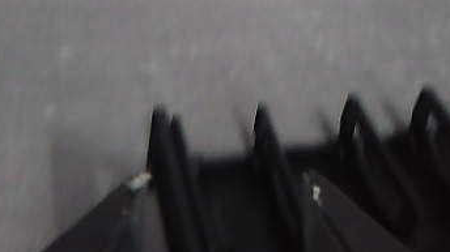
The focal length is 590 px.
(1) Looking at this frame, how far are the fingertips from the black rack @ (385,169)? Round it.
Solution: About 12 in
